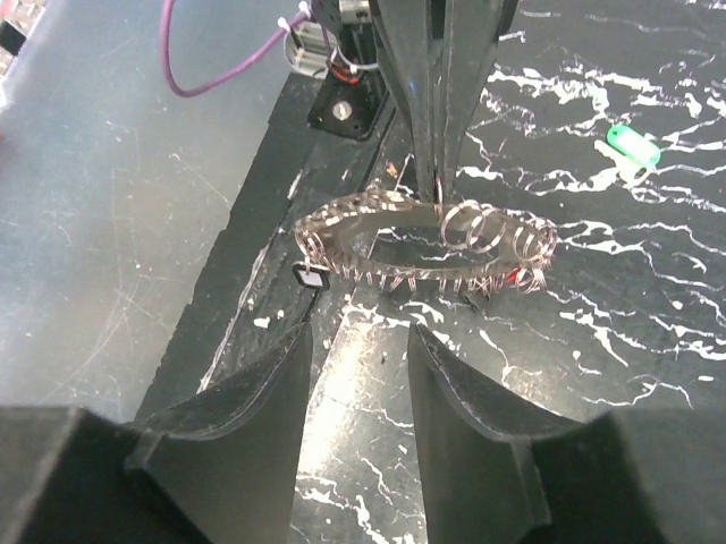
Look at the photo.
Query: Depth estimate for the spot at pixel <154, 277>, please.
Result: 17.9 inches.
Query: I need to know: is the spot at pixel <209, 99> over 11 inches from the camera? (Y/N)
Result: Y.
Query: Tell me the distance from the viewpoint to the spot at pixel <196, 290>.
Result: 17.4 inches.
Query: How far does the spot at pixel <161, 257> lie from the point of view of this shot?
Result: 18.0 inches.
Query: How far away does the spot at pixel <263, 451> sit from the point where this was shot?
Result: 3.0 inches.
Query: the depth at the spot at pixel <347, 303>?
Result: 16.3 inches.
